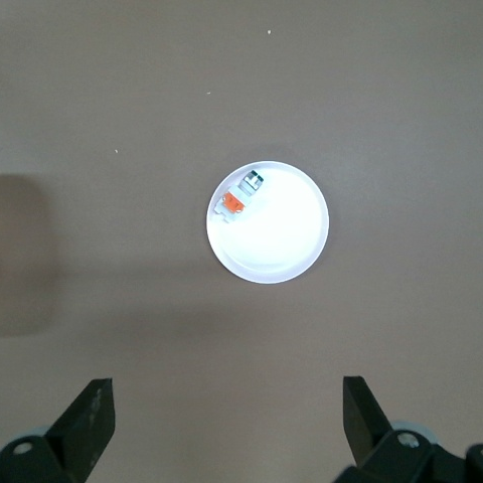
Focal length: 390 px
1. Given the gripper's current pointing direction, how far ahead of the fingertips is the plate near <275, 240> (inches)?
17.5 in
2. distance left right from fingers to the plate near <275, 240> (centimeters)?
Right by 4.8 cm
